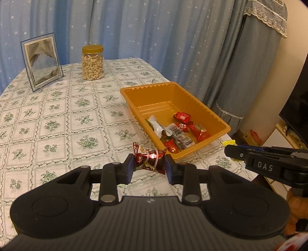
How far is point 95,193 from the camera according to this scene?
23.2cm

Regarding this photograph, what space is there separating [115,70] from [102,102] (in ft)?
0.91

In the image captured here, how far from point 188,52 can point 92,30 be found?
77.2cm

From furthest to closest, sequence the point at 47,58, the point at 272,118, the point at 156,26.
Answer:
the point at 272,118
the point at 156,26
the point at 47,58

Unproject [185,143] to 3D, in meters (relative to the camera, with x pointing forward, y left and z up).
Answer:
(0.334, -0.084, -0.051)

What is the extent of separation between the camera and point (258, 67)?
0.91 meters

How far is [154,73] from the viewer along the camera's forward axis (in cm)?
67.5

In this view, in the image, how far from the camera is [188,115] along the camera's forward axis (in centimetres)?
40.7

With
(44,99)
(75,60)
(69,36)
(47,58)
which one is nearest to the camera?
(44,99)

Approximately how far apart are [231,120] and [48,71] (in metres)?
1.51

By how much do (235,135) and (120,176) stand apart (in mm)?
1749

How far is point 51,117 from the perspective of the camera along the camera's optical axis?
1.173 ft

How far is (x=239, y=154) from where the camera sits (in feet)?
0.54

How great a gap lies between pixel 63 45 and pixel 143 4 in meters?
0.53

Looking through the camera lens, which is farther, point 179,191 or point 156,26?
point 156,26

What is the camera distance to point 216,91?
133.3cm

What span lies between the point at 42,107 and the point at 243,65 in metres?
1.36

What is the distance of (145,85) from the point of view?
447 millimetres

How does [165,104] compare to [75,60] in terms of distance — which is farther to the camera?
[75,60]

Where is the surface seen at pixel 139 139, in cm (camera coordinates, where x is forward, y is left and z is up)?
(35.5, 2.8, -4.4)

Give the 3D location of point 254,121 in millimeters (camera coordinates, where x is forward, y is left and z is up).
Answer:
(1316, -1173, 7)

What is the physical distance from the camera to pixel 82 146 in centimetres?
31.1
